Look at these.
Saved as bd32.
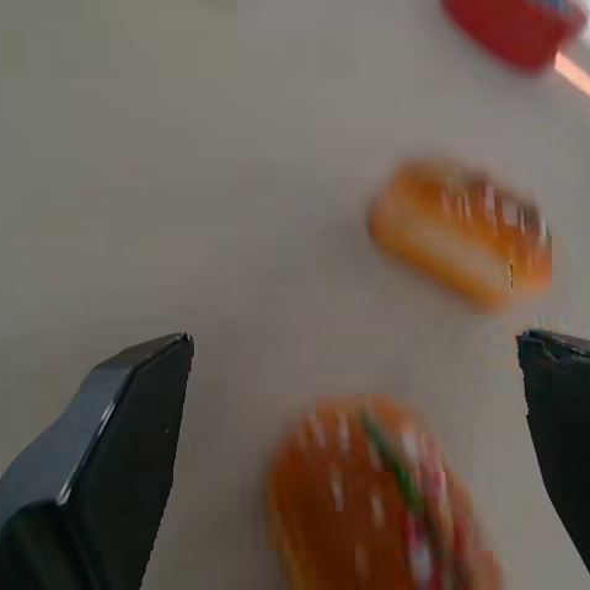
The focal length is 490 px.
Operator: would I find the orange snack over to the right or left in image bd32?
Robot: Right.
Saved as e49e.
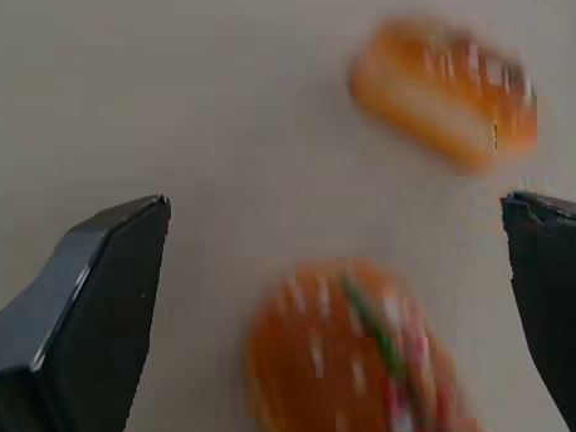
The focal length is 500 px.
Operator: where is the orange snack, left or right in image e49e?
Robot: Right.
